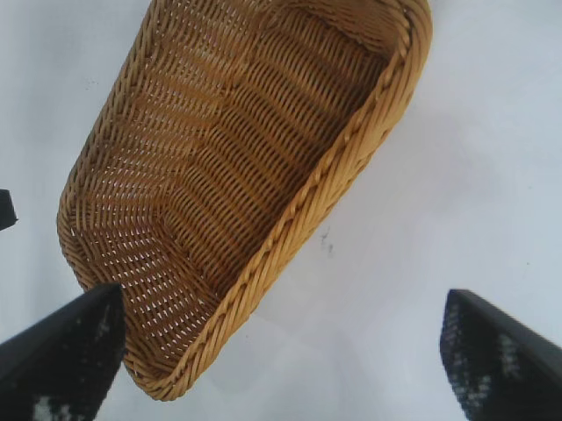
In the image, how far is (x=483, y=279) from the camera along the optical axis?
10.02 inches

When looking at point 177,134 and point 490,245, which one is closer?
point 490,245

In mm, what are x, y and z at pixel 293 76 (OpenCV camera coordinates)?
(7, -90, 325)

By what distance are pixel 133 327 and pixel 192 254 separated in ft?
0.265

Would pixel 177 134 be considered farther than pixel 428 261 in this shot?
Yes

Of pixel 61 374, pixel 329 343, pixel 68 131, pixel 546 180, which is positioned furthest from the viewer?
pixel 68 131

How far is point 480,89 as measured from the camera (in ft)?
0.859

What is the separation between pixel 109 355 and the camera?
111 millimetres

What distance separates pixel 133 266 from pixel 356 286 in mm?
173

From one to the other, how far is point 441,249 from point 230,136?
180 millimetres

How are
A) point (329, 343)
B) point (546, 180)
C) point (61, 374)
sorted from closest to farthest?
point (61, 374), point (546, 180), point (329, 343)

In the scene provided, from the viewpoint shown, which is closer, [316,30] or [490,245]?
[490,245]

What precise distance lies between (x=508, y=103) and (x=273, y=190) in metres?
0.161

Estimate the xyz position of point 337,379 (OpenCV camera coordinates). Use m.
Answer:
(0.035, 0.117, 0.297)

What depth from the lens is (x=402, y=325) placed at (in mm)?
277

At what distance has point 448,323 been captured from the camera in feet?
0.389

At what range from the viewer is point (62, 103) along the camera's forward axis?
487 mm

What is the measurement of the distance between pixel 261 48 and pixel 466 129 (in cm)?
16.4

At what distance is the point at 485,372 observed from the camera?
3.96 inches

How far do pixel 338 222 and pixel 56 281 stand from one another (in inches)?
13.06

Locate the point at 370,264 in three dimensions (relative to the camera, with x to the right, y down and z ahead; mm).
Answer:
(56, 41, 290)

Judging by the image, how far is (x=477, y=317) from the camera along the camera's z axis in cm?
10.3

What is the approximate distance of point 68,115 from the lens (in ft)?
1.575
